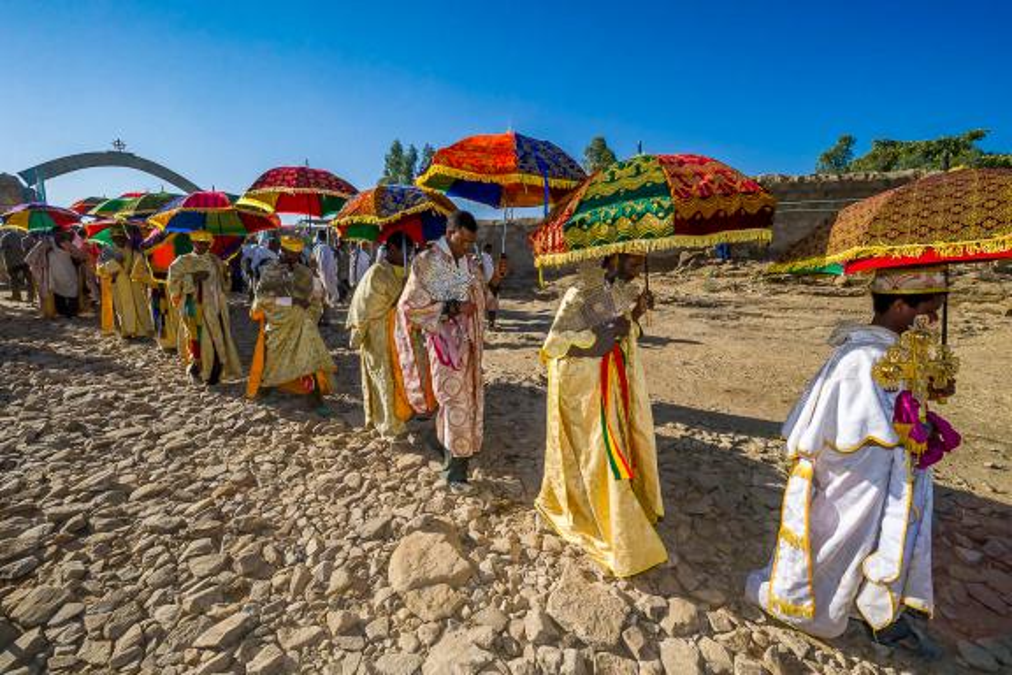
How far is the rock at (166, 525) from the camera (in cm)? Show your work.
Edges: (142, 524), (185, 524)
Real span ≈ 28.2 cm
Span in pixels = 185 - 142 = 43 px
Focal length ≈ 520 px
Distance from the camera = focal length × real span / span in pixels = 520 × 28.2 / 43 = 341.0 cm
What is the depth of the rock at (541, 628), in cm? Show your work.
Edges: (539, 607), (539, 645)
Real span ≈ 18.4 cm
Span in pixels = 645 - 607 = 38 px
Distance from the camera = focal length × real span / span in pixels = 520 × 18.4 / 38 = 251.8 cm
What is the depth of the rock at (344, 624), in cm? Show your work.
Edges: (326, 623), (358, 623)
Real span ≈ 16.3 cm
Span in pixels = 358 - 326 = 32 px
Distance from the camera = focal length × real span / span in pixels = 520 × 16.3 / 32 = 264.9 cm
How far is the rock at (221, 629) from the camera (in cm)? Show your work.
Edges: (194, 647), (253, 614)
Real span ≈ 32.9 cm
Span in pixels = √((253 - 194)² + (647 - 614)²) = 68 px
Distance from the camera = focal length × real span / span in pixels = 520 × 32.9 / 68 = 251.6 cm
